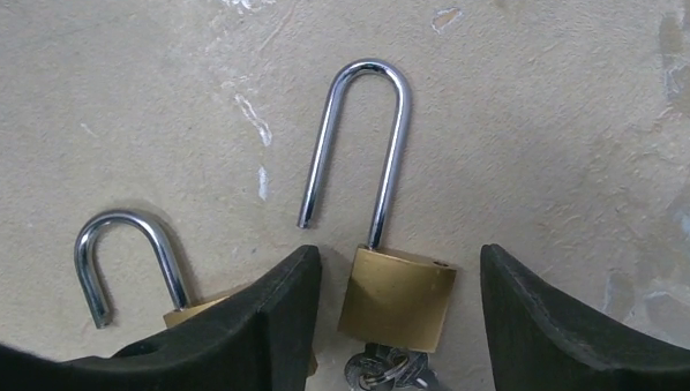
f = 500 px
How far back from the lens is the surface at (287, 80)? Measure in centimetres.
Along the camera's viewing axis, the surface at (287, 80) is 15.1 cm out.
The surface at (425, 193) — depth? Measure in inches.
Looking through the camera, the surface at (425, 193) is about 6.0 in away.
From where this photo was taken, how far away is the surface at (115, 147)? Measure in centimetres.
Relative to the camera, the surface at (115, 147) sits at a depth of 15.8 cm.
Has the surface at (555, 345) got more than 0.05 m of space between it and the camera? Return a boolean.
true
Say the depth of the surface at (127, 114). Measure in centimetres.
The camera sees the surface at (127, 114) at a depth of 15.6 cm.
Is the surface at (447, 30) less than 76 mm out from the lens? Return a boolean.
false
